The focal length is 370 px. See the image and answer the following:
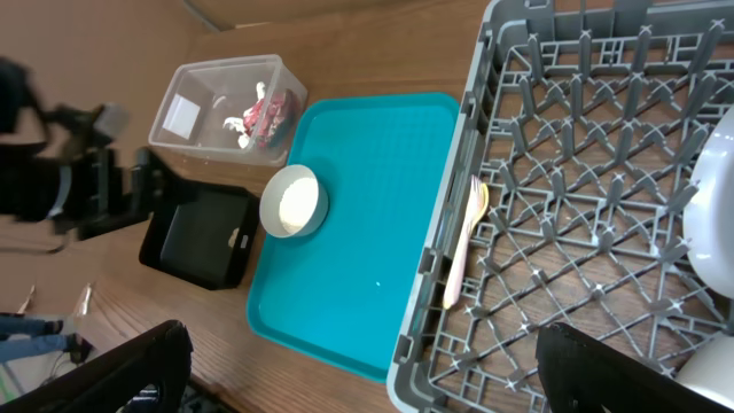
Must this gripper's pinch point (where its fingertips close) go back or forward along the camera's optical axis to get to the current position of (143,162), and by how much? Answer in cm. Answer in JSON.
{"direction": "forward", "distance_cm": 27.0}

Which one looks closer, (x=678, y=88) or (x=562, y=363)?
(x=562, y=363)

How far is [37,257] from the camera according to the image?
2.631 ft

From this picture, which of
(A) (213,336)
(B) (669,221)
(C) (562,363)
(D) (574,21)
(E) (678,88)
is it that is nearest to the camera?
(C) (562,363)

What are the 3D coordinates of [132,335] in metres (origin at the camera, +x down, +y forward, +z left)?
(0.270, 0.760, 0.476)

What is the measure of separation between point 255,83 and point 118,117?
0.375m

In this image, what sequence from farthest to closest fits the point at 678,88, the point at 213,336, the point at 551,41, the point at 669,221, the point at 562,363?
the point at 213,336, the point at 551,41, the point at 678,88, the point at 669,221, the point at 562,363

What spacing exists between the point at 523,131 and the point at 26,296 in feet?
3.363

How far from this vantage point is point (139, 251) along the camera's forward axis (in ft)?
2.535

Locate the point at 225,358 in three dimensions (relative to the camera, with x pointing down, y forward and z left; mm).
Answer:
(258, 621, 232)

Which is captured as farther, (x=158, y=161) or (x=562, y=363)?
(x=158, y=161)

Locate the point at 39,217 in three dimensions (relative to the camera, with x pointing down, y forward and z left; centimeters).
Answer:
(1.2, 33.0, 29.0)

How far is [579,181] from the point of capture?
42.4 cm

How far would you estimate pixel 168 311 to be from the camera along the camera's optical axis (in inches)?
28.62

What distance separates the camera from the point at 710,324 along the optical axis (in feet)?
1.107

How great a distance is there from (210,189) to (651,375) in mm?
797

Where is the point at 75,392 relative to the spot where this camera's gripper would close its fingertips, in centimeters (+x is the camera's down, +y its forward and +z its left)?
(-0.4, -3.5, 4.6)

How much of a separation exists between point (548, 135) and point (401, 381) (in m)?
0.340

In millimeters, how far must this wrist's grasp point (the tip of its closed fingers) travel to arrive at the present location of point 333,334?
468

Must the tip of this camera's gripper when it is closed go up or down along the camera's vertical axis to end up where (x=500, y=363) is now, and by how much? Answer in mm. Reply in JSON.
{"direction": "down", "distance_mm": 143}

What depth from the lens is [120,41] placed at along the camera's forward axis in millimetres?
876

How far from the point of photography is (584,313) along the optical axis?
1.291 feet

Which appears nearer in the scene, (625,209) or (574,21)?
(625,209)

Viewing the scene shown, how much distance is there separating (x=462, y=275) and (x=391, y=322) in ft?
0.414

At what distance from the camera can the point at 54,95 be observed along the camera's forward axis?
2.591 ft

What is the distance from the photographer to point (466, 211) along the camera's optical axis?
1.477 feet

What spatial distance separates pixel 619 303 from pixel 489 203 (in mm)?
174
